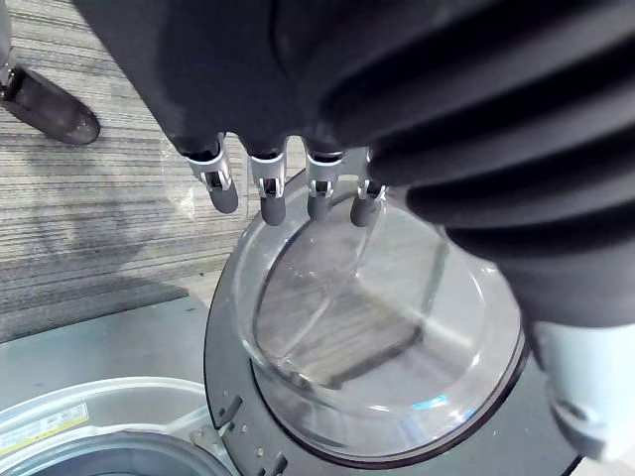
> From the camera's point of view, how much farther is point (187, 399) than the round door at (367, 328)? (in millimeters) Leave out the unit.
89
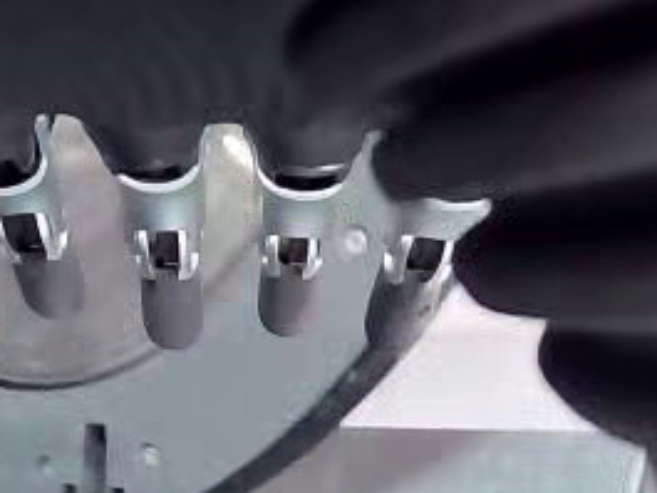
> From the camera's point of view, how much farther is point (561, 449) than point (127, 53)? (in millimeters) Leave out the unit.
184
